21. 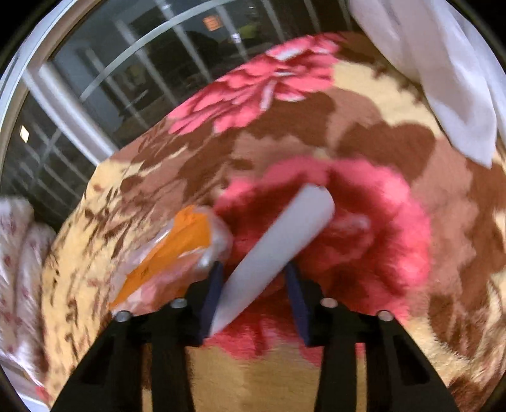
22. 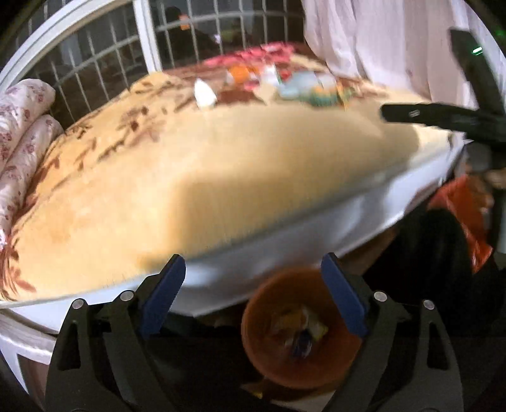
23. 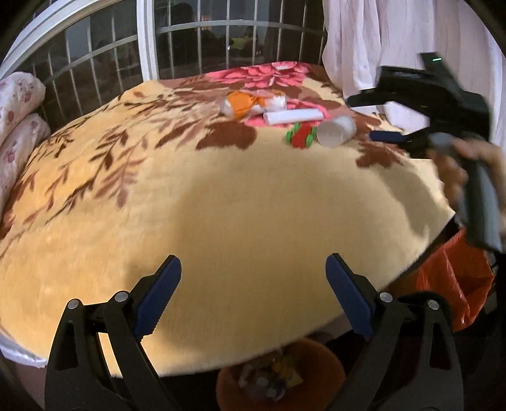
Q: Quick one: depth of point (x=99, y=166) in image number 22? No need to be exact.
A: 21 centimetres.
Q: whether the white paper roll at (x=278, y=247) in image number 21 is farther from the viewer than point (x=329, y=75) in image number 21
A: No.
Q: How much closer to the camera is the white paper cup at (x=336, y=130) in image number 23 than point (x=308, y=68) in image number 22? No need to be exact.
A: 23 centimetres.
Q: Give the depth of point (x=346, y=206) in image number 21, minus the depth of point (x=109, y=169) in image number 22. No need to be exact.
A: -8 centimetres.
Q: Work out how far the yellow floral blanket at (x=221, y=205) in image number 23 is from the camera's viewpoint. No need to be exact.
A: 18 centimetres.
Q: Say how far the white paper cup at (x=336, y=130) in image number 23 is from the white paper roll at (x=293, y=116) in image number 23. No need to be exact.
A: 10 centimetres.
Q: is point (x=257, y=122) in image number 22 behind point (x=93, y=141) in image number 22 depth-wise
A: No.
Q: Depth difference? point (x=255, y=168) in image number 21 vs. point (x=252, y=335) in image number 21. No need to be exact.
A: 7 centimetres.
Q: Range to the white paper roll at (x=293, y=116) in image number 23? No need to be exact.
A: 33 centimetres.
